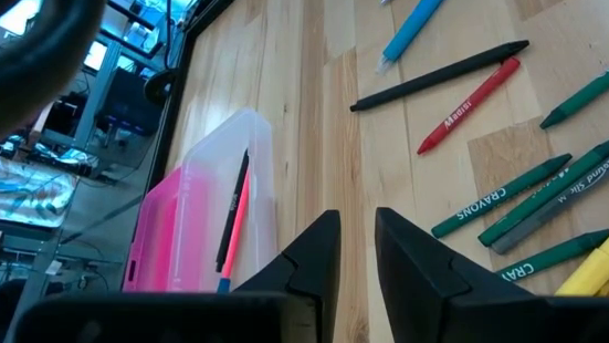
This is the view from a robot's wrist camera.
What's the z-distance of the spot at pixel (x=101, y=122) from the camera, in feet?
10.7 feet
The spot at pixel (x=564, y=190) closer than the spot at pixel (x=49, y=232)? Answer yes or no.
yes
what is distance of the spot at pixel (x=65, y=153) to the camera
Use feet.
11.1 feet
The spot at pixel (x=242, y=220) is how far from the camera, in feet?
1.3 feet
